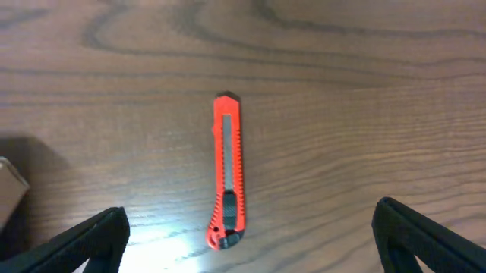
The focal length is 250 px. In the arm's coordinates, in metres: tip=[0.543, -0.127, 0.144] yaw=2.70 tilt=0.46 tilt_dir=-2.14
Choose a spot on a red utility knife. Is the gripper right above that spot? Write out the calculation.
Red utility knife: at (225, 232)
Where the gripper would land: (232, 174)
Gap right in the image ≈ -0.007 m
Gap up in the image ≈ -0.056 m
Image right, in the arm's axes = (cos(yaw), sin(yaw)) = (cos(2.70), sin(2.70)) = (-0.904, 0.427)
Image up, in the arm's axes = (-sin(yaw), cos(yaw)) = (-0.427, -0.904)
Move = gap right × image right + gap up × image up = -0.007 × (-0.904, 0.427) + (-0.056) × (-0.427, -0.904) = (0.030, 0.048) m
Goal = tip + move = (0.543, -0.127) + (0.030, 0.048) = (0.573, -0.079) m
Length of the move = √(0.030² + 0.048²) = 0.057 m
Lined up (within 0.02 m)? 0.057 ≥ 0.02, so no
